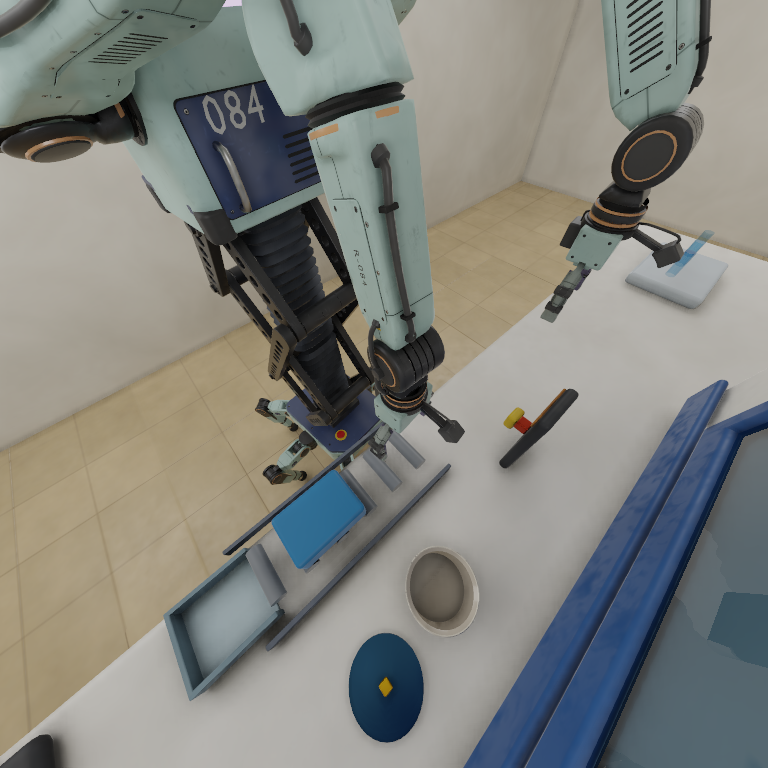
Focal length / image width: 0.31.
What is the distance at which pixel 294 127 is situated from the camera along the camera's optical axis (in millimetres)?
394

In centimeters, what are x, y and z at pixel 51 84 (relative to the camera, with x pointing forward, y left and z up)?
(21.6, 26.6, 24.0)

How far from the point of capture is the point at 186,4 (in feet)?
0.593

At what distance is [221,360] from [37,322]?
0.747 metres

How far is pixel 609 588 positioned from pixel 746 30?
352.0 cm

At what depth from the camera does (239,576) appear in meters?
0.473

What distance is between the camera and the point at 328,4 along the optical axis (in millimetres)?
136

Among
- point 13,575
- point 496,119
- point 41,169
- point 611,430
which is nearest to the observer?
point 611,430

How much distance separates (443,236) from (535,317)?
2.049m

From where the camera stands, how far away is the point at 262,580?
1.417 ft

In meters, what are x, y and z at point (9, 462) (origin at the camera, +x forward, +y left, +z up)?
(1.398, 1.936, -0.406)

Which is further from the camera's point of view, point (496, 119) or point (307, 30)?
point (496, 119)

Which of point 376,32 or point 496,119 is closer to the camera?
point 376,32

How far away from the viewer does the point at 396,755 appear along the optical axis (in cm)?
36.1

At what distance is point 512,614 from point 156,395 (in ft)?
6.461

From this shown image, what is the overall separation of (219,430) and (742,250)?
13.567 ft

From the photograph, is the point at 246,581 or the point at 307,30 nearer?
the point at 307,30

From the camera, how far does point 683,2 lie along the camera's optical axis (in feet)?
0.802

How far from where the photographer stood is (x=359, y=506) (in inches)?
17.38

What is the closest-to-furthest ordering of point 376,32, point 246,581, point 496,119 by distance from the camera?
point 376,32 < point 246,581 < point 496,119

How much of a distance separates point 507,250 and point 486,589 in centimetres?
256.7

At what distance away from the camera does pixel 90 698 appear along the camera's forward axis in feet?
1.313

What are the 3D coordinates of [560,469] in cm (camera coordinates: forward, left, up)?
(56.3, -36.8, -17.8)
